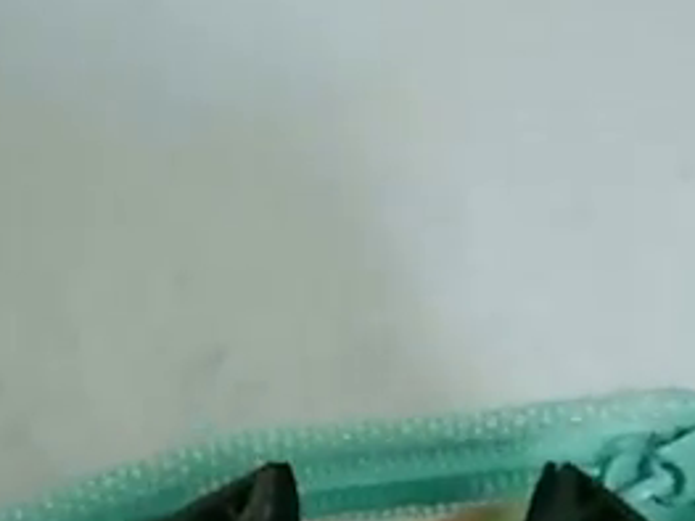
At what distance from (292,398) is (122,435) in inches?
1.79

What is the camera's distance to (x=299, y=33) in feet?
1.140

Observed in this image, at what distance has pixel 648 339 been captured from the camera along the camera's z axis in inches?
13.05

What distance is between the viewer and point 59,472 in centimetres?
31.0

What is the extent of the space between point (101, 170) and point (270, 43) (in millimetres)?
61

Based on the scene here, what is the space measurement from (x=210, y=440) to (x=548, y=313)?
0.100 metres

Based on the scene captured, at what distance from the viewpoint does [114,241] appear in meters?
0.327

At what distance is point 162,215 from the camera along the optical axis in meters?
0.330

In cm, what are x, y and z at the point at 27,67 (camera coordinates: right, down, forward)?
(-8.9, -5.4, 33.8)

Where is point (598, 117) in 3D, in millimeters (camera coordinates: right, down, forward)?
(73, -42, 348)

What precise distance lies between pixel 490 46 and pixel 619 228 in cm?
6.6

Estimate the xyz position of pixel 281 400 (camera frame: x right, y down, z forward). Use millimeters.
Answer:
(-18, 38, 319)

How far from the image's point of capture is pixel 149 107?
338 mm

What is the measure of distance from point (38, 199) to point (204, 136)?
4.9 cm

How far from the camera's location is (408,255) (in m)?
0.333

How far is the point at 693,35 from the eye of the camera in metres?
0.358

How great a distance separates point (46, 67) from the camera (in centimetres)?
33.8

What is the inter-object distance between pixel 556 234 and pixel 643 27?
0.232ft
